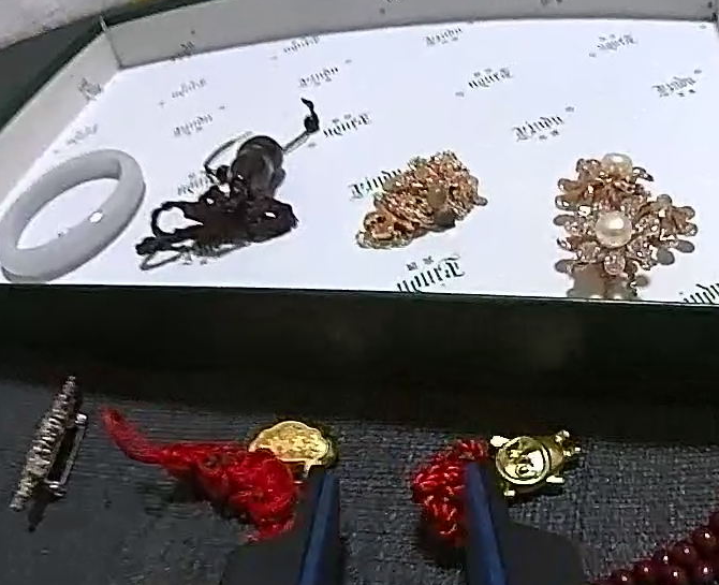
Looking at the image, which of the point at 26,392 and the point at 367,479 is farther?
the point at 26,392

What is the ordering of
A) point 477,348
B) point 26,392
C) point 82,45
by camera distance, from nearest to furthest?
point 477,348, point 26,392, point 82,45

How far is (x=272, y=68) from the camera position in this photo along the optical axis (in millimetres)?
297

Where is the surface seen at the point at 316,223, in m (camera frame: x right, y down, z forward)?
(-0.014, -0.022, 0.207)

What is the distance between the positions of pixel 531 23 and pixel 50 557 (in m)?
0.276

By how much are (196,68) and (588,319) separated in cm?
27.3

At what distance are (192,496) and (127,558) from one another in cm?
2.3

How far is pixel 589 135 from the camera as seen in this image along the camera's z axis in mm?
207

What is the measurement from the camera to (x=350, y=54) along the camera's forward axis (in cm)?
28.8

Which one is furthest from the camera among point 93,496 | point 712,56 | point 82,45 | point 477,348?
point 82,45

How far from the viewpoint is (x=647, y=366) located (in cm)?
12.3

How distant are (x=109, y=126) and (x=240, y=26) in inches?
3.35

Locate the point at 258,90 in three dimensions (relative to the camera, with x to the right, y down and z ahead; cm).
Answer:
(-4.6, -9.0, 28.4)

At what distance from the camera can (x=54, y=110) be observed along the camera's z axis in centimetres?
31.3

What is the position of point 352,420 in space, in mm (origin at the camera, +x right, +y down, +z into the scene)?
(-2, 30, 154)

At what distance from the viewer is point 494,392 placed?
0.145 meters

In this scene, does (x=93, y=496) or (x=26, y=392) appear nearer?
(x=93, y=496)

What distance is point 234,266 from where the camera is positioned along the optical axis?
0.665ft

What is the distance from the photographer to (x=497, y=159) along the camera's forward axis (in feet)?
0.683

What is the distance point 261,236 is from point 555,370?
11.0cm

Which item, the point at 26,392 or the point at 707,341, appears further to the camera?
the point at 26,392

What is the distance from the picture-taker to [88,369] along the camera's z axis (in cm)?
18.8

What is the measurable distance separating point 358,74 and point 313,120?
0.042 meters
